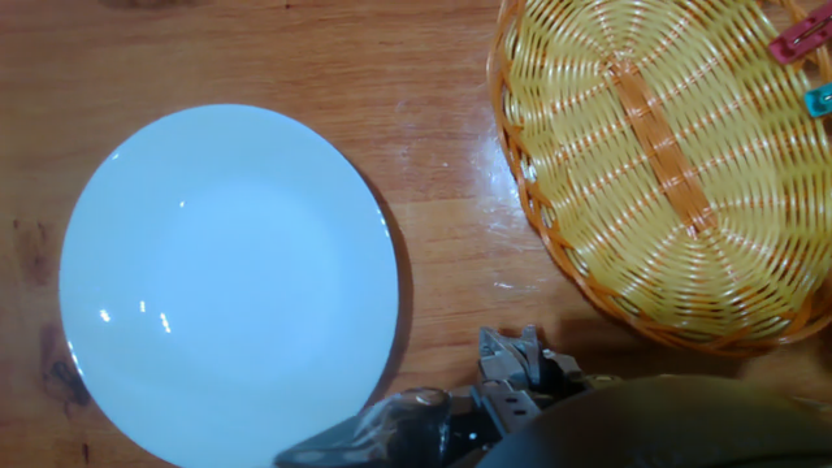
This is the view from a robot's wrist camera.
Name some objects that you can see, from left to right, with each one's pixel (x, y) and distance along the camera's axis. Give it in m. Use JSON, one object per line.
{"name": "white plate", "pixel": [229, 285], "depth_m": 0.358}
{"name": "yellow wicker basket", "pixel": [679, 173], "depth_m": 0.301}
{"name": "red clothespin", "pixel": [801, 38], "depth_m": 0.260}

